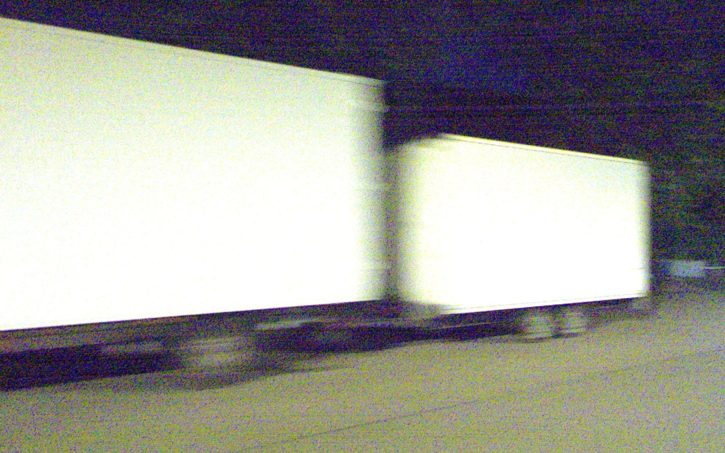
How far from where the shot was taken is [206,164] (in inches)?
194

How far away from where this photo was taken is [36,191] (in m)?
4.27

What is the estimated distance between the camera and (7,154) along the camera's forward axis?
417cm

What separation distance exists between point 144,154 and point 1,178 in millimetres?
1089

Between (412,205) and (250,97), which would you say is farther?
(412,205)

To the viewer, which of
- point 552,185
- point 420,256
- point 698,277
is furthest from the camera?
point 698,277

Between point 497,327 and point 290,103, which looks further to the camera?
point 497,327

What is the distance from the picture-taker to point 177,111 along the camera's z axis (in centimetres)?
484

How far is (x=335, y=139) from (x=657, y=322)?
6616 millimetres

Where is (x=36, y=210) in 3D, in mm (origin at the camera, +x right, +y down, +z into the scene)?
(-2700, -123, 4265)

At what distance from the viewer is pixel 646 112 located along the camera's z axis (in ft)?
53.5

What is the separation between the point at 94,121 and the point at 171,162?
703 millimetres

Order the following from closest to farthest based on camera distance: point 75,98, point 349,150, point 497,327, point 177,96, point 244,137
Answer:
point 75,98
point 177,96
point 244,137
point 349,150
point 497,327

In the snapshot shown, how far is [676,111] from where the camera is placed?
46.1 ft

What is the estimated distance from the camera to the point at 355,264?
225 inches

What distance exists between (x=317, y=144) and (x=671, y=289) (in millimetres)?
11303

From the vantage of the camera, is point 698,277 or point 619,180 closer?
point 619,180

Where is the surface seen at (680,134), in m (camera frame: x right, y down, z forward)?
(9.45, -2.62, 15.16)

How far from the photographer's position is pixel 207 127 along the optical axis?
494cm

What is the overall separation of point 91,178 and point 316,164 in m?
2.15

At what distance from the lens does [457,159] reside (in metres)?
6.52

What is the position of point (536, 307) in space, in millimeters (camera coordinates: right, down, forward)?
(2574, 1146, 7520)

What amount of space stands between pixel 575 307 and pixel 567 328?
0.34 m
